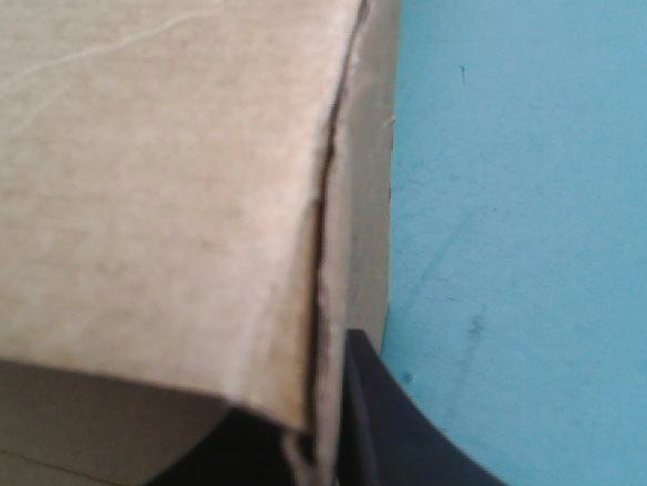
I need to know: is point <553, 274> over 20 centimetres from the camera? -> yes
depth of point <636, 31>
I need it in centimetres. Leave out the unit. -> 30.1
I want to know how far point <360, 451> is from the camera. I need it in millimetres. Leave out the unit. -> 76
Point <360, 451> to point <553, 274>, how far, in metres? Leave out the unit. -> 0.205
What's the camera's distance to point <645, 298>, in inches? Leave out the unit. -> 9.7
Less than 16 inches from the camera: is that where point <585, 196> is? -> yes
